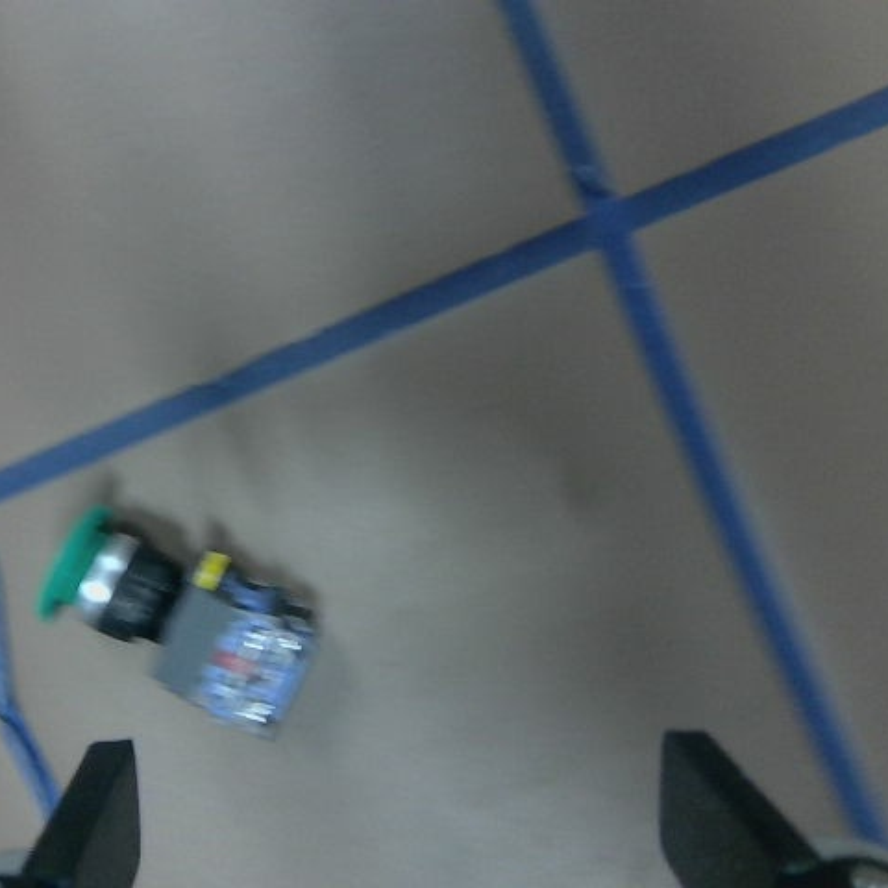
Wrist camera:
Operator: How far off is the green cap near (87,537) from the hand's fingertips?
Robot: 123 mm
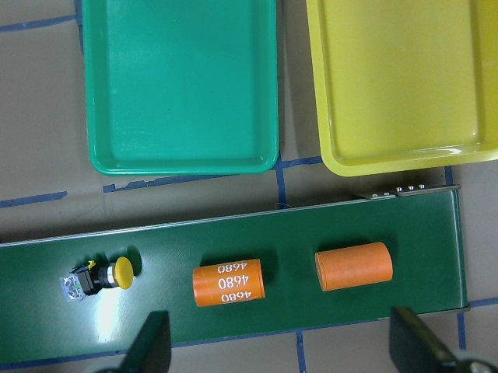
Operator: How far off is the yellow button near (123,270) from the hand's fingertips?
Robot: 330 mm
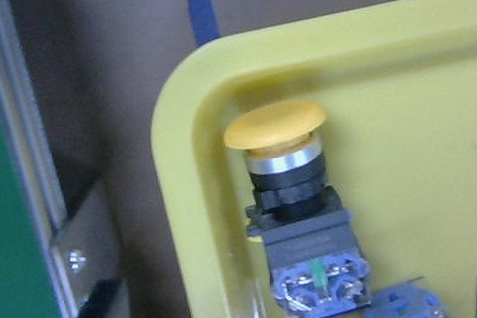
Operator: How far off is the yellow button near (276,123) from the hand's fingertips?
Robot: 65 mm
